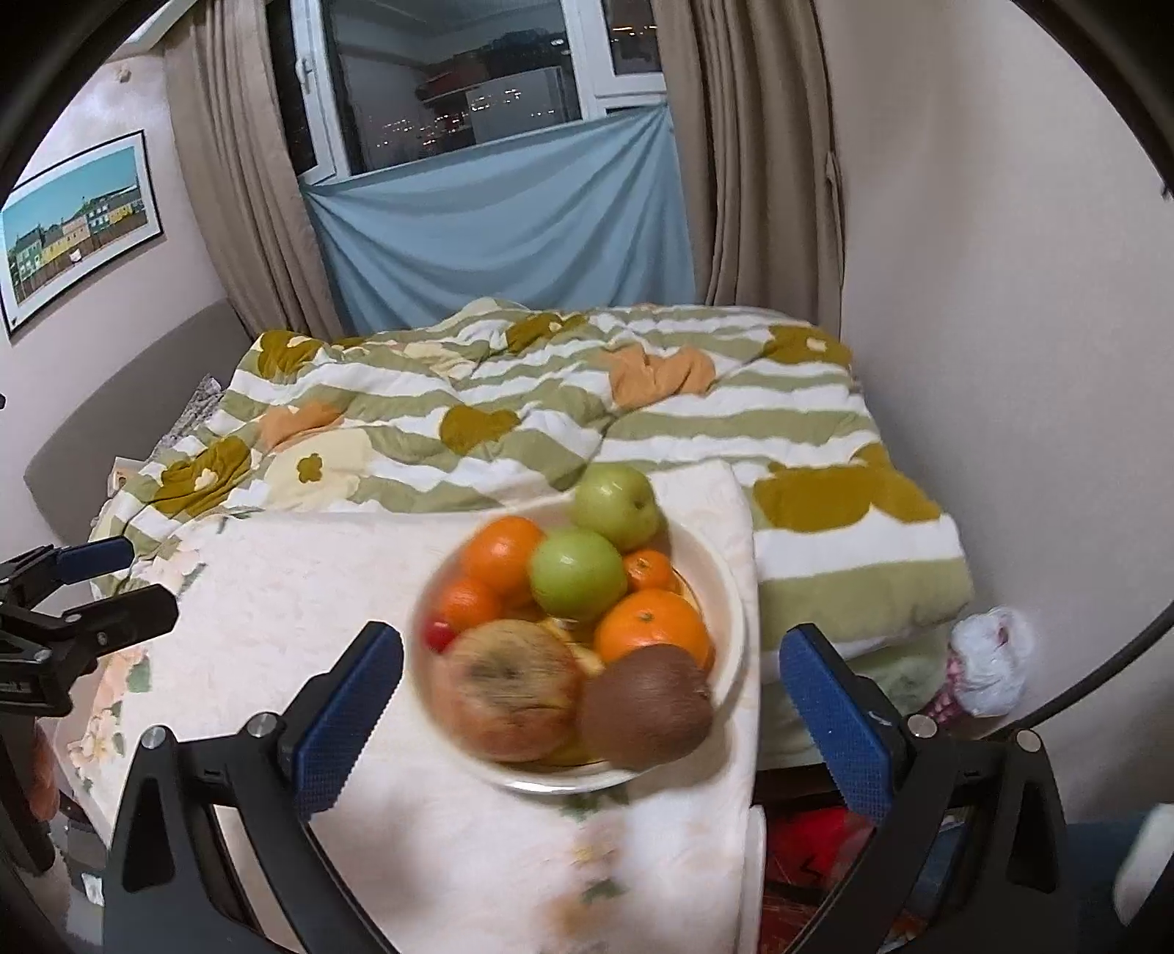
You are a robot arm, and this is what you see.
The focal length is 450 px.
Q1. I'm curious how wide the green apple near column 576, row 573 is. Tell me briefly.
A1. Just about 2.0 inches.

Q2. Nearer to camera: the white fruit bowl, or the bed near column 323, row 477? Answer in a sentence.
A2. It's the white fruit bowl.

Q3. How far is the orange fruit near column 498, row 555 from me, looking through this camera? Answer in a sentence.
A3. That's 10.2 inches.

